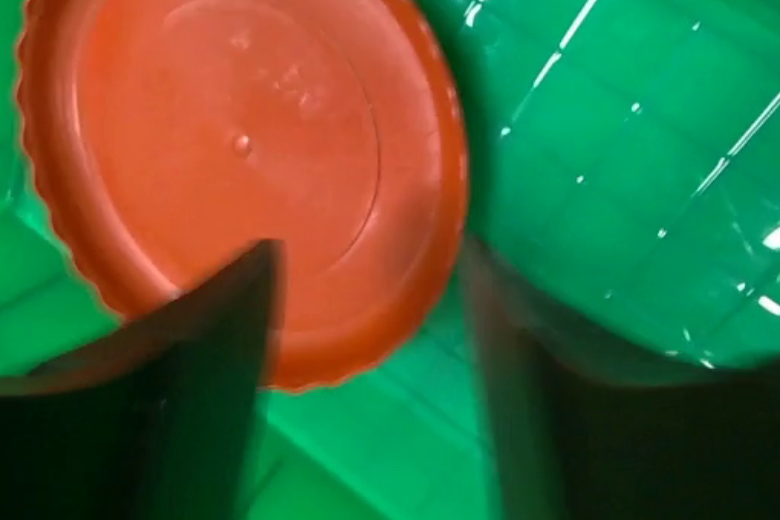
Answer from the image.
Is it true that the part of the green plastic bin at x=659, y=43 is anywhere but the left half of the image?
yes
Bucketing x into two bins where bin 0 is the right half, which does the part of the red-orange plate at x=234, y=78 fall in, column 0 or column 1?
column 1
